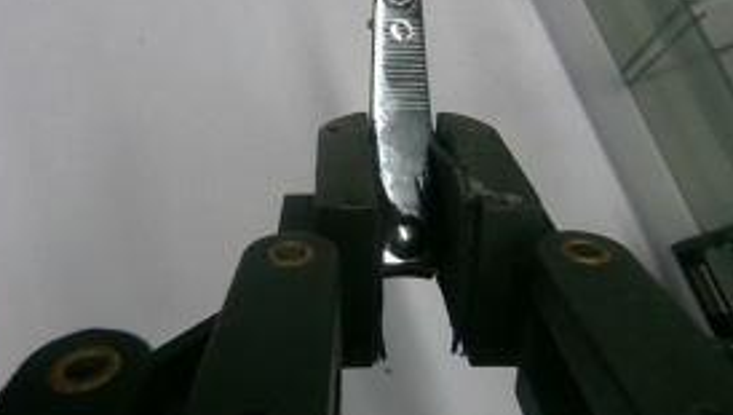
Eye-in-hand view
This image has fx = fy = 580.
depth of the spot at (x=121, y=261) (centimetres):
16
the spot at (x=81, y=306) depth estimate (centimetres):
16
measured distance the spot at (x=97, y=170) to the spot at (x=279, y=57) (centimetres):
6
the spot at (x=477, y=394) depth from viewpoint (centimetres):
15
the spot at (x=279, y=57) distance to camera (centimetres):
17
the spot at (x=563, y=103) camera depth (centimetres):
16
